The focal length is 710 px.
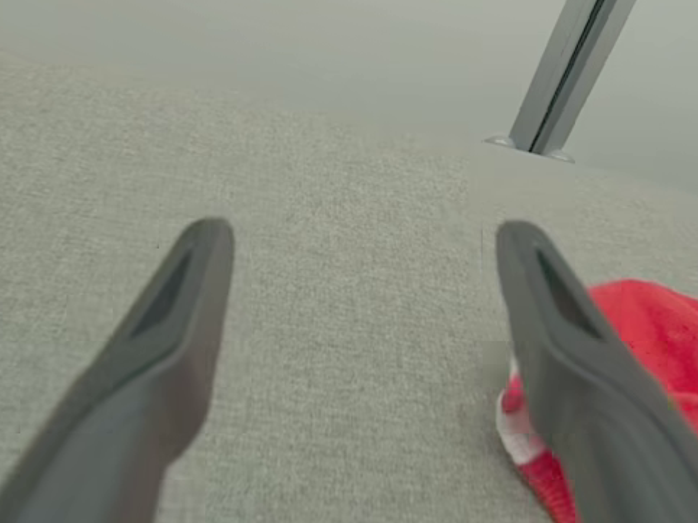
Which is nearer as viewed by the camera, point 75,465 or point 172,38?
point 75,465

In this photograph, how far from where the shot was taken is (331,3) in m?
0.672

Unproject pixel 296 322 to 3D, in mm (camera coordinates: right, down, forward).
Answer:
(-18, 22, 260)

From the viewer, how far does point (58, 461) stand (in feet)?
0.228

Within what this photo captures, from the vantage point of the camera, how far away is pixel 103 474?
7.0cm

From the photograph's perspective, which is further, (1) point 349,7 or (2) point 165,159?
(1) point 349,7

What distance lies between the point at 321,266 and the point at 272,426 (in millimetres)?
81

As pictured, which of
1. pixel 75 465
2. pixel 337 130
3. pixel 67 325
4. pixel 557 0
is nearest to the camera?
pixel 75 465

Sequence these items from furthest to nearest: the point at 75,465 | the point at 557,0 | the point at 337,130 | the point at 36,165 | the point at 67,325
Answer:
1. the point at 557,0
2. the point at 337,130
3. the point at 36,165
4. the point at 67,325
5. the point at 75,465

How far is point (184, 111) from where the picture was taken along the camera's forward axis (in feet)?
1.231

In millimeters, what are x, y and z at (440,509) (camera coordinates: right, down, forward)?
(27, 73, 215)

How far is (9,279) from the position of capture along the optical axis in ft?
0.804

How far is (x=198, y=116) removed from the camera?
0.372m

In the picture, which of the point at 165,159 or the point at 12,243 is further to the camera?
the point at 165,159

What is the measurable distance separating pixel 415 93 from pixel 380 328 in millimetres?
506

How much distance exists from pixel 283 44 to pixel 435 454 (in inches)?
21.86

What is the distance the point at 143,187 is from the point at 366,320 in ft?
0.372

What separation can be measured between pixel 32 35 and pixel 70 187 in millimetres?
494

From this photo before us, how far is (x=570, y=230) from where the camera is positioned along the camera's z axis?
357 mm

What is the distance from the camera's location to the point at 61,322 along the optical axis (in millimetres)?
235

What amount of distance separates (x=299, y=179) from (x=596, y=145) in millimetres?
530

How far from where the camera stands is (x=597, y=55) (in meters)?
0.702

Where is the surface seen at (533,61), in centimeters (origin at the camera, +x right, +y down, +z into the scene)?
(19.1, -20.7, 70.3)
